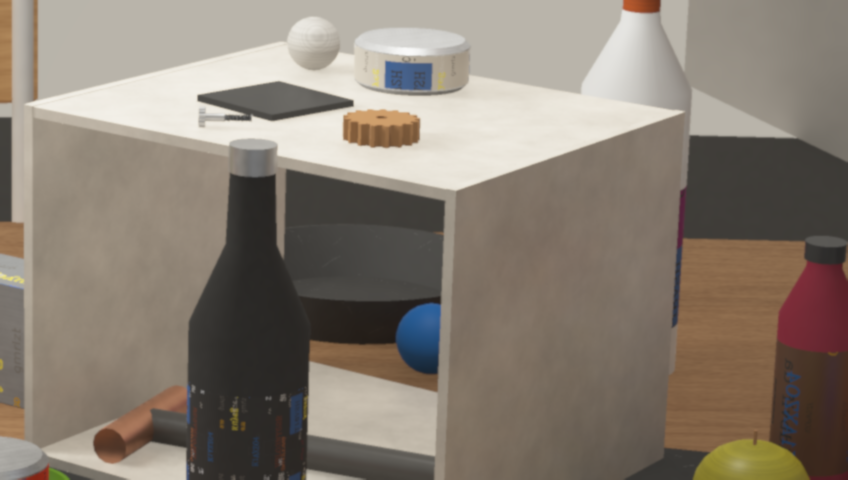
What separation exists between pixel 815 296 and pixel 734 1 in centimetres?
495.3

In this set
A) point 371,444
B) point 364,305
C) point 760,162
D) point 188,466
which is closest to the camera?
point 188,466

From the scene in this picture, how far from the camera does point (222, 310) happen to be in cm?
174.2

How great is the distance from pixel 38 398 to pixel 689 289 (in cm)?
72.3

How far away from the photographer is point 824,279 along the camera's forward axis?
2019 mm

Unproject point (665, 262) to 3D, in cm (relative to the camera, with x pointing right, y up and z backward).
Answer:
(17.5, -1.6, -206.0)

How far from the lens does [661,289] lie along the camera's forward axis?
81.20 inches

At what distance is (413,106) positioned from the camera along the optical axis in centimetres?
203.0

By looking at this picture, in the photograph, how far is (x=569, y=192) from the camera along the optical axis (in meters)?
1.923

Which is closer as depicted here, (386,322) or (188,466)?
(188,466)

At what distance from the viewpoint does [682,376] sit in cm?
230.5

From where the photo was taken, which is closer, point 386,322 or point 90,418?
point 90,418

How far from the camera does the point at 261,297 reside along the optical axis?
5.712 feet

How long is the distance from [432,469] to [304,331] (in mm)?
266

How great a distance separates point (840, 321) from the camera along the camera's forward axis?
6.613ft

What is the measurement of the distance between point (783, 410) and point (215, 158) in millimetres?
476

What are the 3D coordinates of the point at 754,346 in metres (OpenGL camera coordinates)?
(0.278, -0.090, -2.391)
